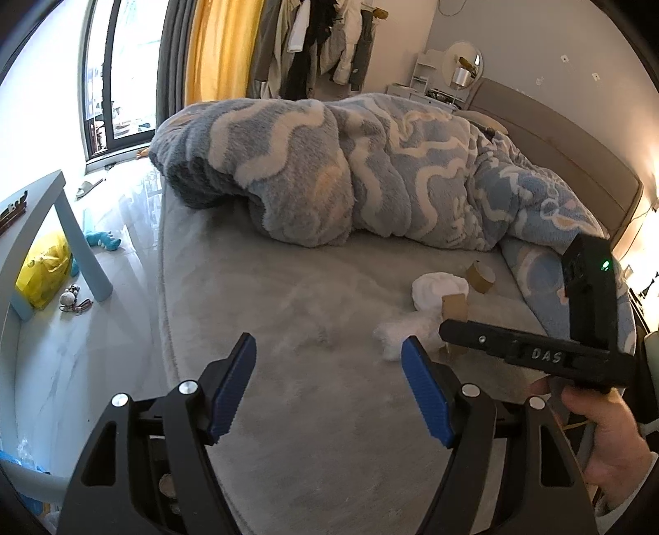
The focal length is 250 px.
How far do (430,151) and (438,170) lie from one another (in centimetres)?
3.8

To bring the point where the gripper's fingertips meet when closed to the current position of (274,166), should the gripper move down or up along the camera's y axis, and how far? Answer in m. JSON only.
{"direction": "up", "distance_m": 0.120}

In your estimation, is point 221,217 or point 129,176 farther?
point 129,176

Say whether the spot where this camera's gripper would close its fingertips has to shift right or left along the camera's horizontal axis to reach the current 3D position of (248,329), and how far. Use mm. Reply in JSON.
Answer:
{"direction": "left", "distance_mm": 63}

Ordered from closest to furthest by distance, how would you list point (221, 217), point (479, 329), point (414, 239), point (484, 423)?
point (484, 423), point (479, 329), point (221, 217), point (414, 239)

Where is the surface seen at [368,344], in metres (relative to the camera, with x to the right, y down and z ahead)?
(0.034, 0.060, 0.206)

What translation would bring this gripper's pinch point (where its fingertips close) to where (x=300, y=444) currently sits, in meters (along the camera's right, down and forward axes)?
(-0.017, 0.076, 0.005)

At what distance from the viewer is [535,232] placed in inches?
11.88

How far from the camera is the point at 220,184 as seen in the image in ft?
0.65

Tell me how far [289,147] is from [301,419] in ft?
0.67

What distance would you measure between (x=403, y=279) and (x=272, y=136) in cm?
21.0

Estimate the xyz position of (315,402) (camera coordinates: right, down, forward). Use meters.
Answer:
(-0.008, 0.090, 0.160)

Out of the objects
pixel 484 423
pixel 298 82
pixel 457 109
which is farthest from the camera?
pixel 457 109

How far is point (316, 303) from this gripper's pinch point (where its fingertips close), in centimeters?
9.7

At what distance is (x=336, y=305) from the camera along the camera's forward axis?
0.23 meters

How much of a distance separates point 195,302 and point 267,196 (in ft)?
0.37

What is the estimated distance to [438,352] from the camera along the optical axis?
8.25 inches

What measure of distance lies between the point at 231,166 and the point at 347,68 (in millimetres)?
1900

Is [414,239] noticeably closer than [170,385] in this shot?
No

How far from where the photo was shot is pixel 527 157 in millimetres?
1165

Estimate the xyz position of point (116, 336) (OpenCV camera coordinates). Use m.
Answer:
(-0.631, 0.190, 0.543)

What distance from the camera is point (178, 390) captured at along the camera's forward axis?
0.223 feet

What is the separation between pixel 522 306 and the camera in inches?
11.89

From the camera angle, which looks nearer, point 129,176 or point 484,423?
point 484,423

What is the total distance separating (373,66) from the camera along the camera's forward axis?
5.484ft

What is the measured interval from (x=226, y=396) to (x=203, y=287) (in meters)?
0.17

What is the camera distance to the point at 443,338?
0.600 ft
